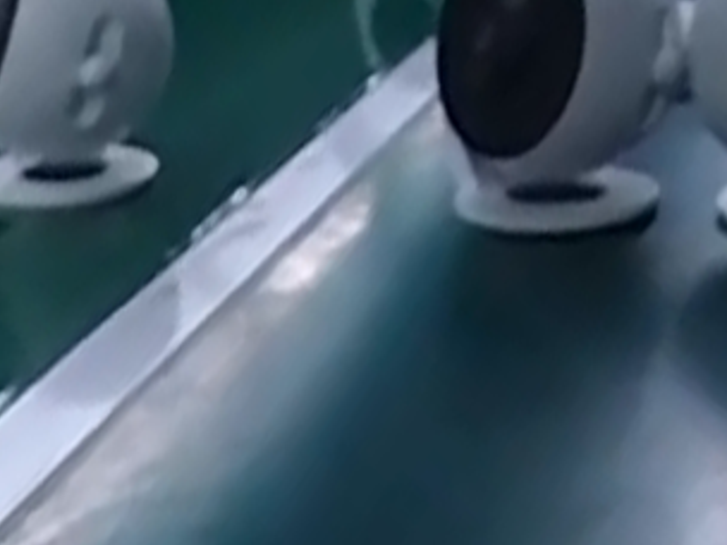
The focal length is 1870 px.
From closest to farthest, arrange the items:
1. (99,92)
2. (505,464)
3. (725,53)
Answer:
(505,464) → (725,53) → (99,92)

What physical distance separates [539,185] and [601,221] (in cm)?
3.8

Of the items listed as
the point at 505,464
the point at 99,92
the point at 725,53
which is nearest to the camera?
the point at 505,464

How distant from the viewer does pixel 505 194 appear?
0.84 meters

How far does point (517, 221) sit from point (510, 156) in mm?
50

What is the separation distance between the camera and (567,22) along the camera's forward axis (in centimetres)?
77.8

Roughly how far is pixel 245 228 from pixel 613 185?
16.9 centimetres

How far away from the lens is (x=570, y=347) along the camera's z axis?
0.75 m

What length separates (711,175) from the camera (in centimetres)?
81.6

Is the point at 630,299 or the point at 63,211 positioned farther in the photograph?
the point at 63,211

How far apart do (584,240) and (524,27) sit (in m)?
0.10

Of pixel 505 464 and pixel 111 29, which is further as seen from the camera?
pixel 111 29

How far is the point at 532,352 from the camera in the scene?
0.74 meters

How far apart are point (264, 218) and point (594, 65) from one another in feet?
0.54

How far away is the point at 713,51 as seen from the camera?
2.569ft

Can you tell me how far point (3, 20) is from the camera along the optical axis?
0.87 m

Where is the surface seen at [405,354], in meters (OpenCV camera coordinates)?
(0.016, 0.031, 0.714)

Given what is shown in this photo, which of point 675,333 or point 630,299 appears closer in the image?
point 675,333

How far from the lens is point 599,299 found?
0.80 metres

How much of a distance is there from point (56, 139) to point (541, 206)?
0.23 metres

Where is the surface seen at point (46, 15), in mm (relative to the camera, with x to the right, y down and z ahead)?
(-145, -117, 852)

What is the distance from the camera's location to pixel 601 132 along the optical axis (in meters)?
0.79

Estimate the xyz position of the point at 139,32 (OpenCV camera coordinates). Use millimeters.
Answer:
(-104, -112, 869)
